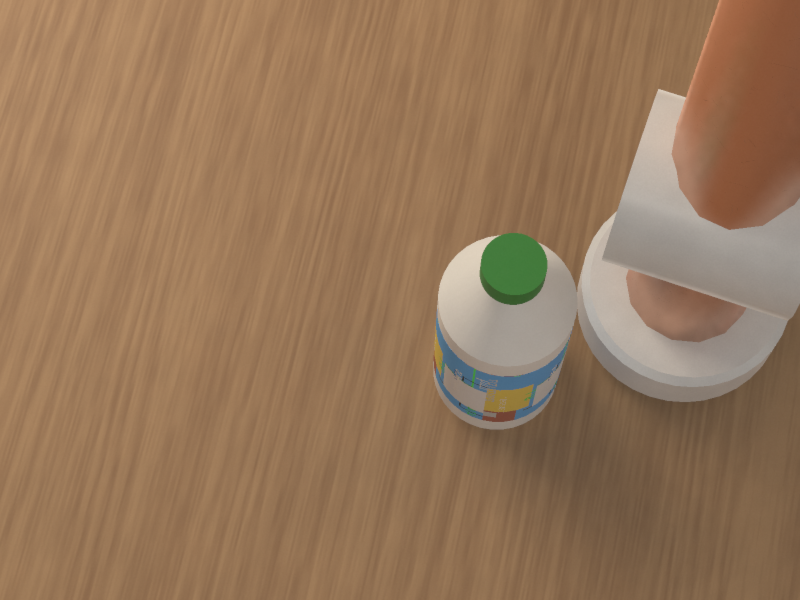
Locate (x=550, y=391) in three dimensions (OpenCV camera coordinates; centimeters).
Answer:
(7.7, 4.7, 92.9)

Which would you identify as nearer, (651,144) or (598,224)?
(651,144)

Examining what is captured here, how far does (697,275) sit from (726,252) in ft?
0.07

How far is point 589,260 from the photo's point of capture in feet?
3.10

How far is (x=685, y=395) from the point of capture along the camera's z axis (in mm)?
938

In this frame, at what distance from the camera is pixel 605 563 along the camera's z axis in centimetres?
92.5

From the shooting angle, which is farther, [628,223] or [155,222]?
[155,222]

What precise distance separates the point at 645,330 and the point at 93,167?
31.6cm

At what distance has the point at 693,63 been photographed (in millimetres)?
1021

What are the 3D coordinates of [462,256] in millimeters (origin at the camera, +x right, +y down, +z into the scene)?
(30, -21, 857)

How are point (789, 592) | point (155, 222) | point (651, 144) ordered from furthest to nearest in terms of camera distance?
point (155, 222) > point (789, 592) > point (651, 144)

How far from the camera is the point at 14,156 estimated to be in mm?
1000

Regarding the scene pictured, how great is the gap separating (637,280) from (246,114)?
0.25 metres

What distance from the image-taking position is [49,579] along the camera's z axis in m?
0.92

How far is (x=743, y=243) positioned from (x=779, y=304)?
37 millimetres

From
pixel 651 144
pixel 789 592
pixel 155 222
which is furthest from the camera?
pixel 155 222

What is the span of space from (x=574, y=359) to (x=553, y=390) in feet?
0.09

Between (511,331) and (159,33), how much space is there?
0.32 m

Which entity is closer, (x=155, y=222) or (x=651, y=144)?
(x=651, y=144)

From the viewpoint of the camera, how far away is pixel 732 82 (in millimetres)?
728

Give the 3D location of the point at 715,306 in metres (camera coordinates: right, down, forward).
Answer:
(0.153, 0.003, 0.876)

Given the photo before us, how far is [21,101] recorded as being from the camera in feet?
3.32

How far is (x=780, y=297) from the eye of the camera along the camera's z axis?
813mm
